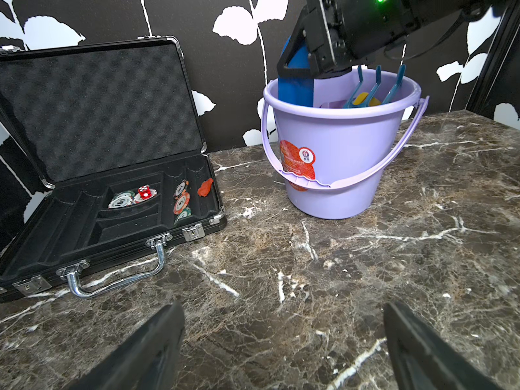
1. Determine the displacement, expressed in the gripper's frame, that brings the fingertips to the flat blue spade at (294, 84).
0.6 inches right, then 2.9 inches up, then 9.6 inches forward
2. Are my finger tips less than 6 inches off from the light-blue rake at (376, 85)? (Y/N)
N
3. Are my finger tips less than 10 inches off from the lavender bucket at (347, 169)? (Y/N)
Y
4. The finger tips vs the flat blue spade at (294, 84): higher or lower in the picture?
lower
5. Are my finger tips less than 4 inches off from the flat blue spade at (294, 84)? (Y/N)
N
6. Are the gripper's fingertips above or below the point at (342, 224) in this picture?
below
